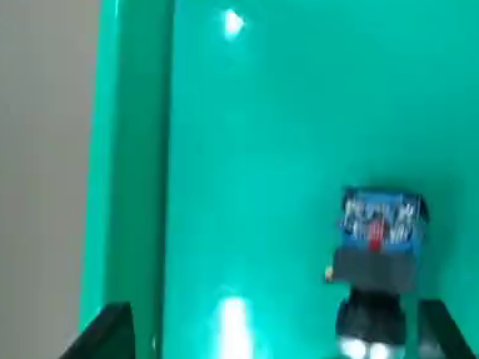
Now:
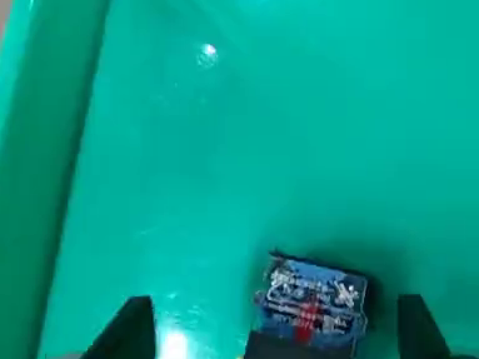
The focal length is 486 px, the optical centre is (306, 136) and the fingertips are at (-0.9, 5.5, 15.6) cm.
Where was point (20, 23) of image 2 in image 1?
[110, 30]
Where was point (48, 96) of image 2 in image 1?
[139, 84]
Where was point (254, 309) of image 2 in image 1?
[335, 232]
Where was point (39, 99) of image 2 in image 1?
[133, 86]
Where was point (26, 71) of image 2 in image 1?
[121, 66]
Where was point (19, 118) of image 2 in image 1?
[122, 102]
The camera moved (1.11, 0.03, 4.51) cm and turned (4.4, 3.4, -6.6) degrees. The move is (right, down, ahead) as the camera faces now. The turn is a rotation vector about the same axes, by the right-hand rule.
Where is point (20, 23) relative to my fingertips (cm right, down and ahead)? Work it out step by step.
In image 1: (110, 30)
Lens distortion: small
With the camera's turn undone = (110, 30) rotated by (-4.4, -3.4, 6.6) degrees = (91, 43)
Disparity in x = 91 - 20 = 71 px
Pixels from centre = 91 - 306 = -215 px
Depth = (focal length × move right - pixels from centre × move ahead) / disparity = (486 × 1.11 - (-215) × 4.51) / 71 = (539.46 - (-969.65)) / 71 = 1509.11 / 71 = 21.3 cm
Right of the camera ≈ -12.7 cm
Down from the camera ≈ -5.0 cm
From the fingertips = (right, down, depth) - fingertips = (-12.7, -5.0, 21.3) - (-0.9, 5.5, 15.6) = (-11.8, -10.5, 5.7) cm
Between the fingers? no
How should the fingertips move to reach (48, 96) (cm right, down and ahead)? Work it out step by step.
In image 1: (139, 84)
Lens distortion: small
With the camera's turn undone = (139, 84) rotated by (-4.4, -3.4, 6.6) degrees = (112, 100)
Disparity in x = 112 - 48 = 64 px
Pixels from centre = 112 - 306 = -194 px
Depth = (focal length × move right - pixels from centre × move ahead) / disparity = (486 × 1.11 - (-194) × 4.51) / 64 = (539.46 - (-874.94)) / 64 = 1414.4 / 64 = 22.1 cm
Right of the camera = (x - centre x) × depth / focal length = (48 - 306) × 22.1 / 486 = -11.7 cm
Down from the camera = (y - centre y) × depth / focal length = (96 - 136) × 22.1 / 486 = -1.8 cm
From the fingertips = (right, down, depth) - fingertips = (-11.7, -1.8, 22.1) - (-0.9, 5.5, 15.6) = (-10.8, -7.3, 6.5) cm
Between the fingers? no
